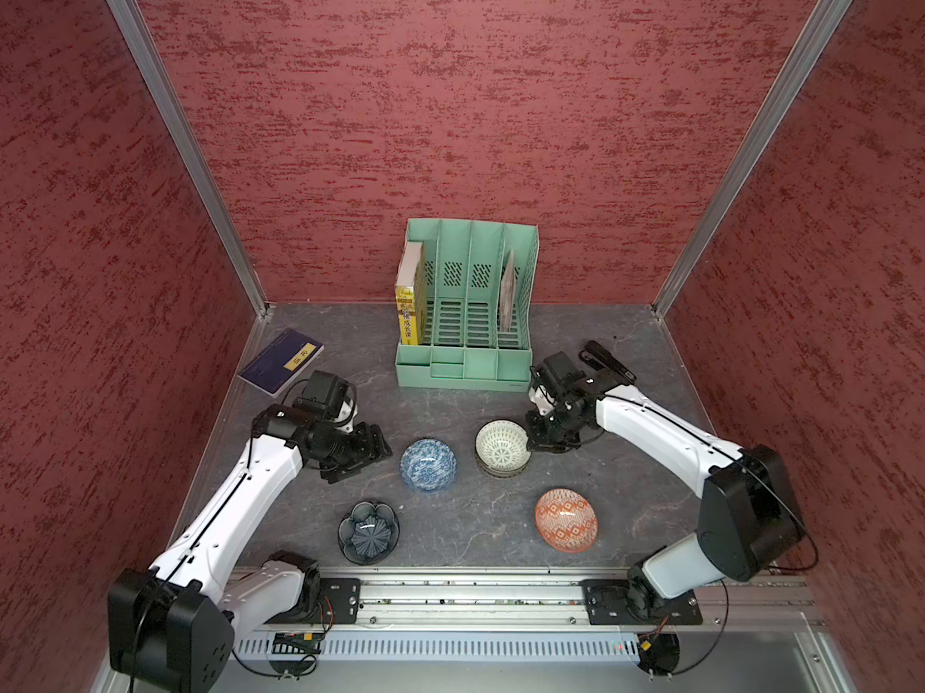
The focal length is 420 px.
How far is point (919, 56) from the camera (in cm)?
59.7
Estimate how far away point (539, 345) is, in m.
1.137
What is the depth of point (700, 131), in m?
0.881
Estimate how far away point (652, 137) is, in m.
0.893
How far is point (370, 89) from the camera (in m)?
0.819
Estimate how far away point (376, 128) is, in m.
0.877
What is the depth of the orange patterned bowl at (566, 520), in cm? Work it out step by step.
Real size ≈ 11.2 cm
Opposite edges: (553, 546), (579, 494)
Size in pixels = √((579 − 553)² + (546 − 494)²) = 58 px
Distance from the camera = focal length × real size ÷ size in pixels = 420 × 11.2 ÷ 58 = 81.1 cm
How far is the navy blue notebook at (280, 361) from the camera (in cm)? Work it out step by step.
Real size ≈ 19.8 cm
Opposite edges: (253, 388), (307, 334)
Size in pixels = √((307 − 253)² + (388 − 334)²) = 76 px
Distance from the camera = focal length × real size ÷ size in pixels = 420 × 19.8 ÷ 76 = 109.4 cm
